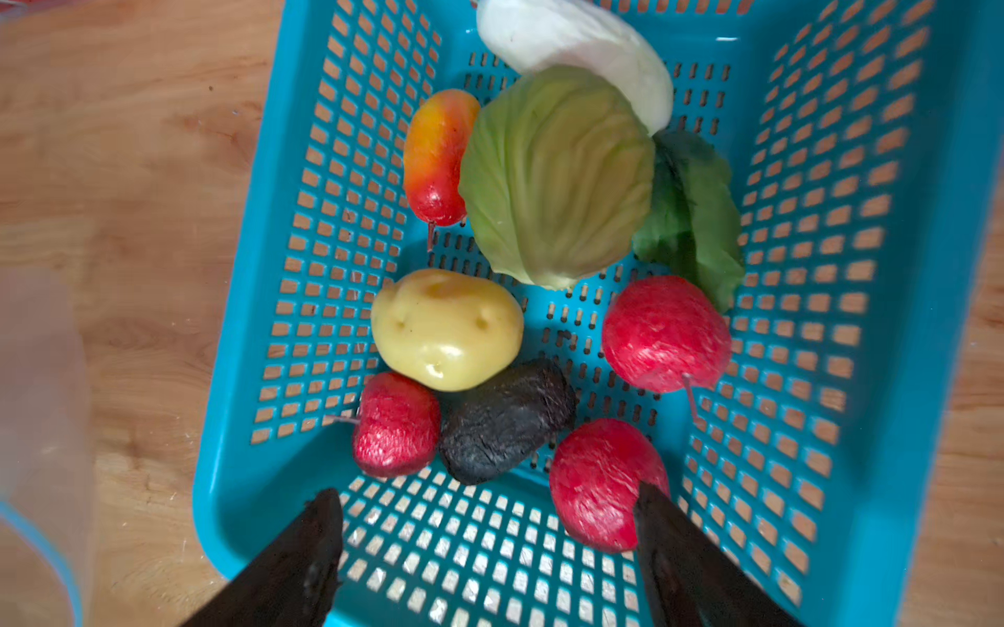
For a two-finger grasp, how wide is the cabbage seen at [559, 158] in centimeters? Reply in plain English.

The cabbage seen at [559, 158] measures 8.8 cm across.

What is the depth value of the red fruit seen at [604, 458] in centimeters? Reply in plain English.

By my estimate, the red fruit seen at [604, 458] is 17.3 cm from the camera.

